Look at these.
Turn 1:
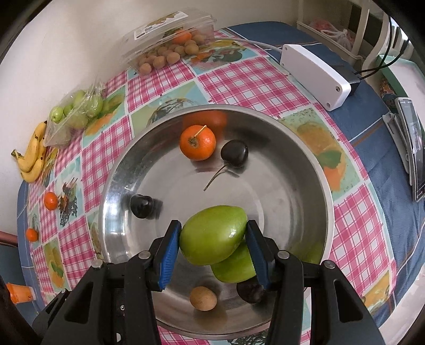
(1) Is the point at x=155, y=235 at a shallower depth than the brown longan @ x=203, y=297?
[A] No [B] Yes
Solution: A
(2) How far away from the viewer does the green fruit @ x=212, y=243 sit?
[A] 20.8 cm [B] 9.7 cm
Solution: B
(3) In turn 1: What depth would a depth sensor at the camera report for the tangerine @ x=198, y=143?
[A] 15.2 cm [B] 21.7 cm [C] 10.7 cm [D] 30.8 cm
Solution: A
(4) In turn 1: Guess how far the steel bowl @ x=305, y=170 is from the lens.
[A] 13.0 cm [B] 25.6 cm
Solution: A
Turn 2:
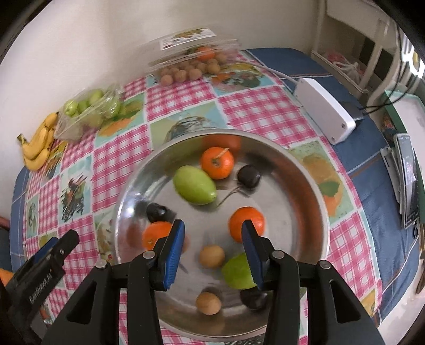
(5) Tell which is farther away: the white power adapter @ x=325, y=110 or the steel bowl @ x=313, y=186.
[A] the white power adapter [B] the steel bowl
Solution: A
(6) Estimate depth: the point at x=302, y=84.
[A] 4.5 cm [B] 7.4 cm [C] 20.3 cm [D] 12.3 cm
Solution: C
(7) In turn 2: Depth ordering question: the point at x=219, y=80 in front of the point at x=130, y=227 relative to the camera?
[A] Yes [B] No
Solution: B
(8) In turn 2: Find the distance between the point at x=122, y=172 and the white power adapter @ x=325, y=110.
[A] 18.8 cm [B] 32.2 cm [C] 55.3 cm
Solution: B
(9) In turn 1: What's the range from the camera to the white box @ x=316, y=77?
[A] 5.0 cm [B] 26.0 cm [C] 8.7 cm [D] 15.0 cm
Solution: D
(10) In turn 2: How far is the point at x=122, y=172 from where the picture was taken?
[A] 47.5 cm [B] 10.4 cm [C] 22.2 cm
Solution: C
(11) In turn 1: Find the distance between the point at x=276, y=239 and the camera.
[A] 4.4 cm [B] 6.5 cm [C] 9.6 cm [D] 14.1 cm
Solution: D
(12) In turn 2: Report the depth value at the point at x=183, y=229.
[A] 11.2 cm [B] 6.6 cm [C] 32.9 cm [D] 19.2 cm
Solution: A
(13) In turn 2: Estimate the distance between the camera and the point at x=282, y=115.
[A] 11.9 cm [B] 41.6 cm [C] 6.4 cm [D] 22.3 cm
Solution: D
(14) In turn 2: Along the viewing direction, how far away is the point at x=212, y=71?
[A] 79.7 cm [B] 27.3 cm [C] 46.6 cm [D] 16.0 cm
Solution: B
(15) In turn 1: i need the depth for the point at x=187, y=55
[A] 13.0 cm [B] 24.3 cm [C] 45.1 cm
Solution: B
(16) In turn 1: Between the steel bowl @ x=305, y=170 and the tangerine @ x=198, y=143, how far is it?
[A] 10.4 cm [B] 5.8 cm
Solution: A
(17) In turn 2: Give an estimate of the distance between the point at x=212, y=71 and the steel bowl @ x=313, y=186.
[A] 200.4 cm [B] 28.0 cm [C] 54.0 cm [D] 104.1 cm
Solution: B
